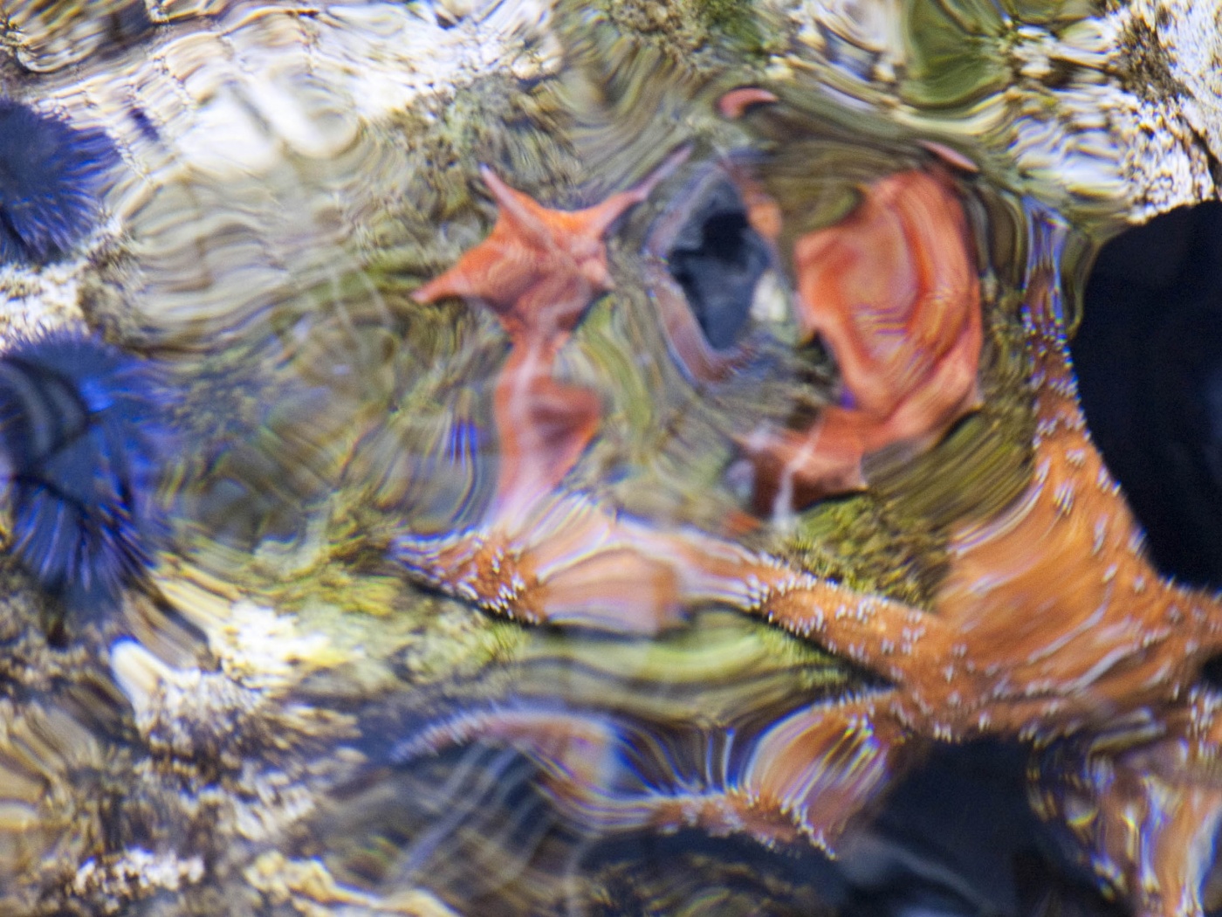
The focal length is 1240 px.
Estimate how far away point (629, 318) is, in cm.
40.2
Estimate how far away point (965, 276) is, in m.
0.40
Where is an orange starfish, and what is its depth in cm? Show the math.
Position in the image: (539, 324)
Endpoints: (521, 511), (546, 207)
Size in the image = sqrt((546 - 521)**2 + (511 - 207)**2) = 305 px
Physical size ~ 10.0 cm
Depth = focal length * physical size / size in the image = 1240 * 10.0 / 305 = 40.7 cm
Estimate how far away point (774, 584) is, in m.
0.39
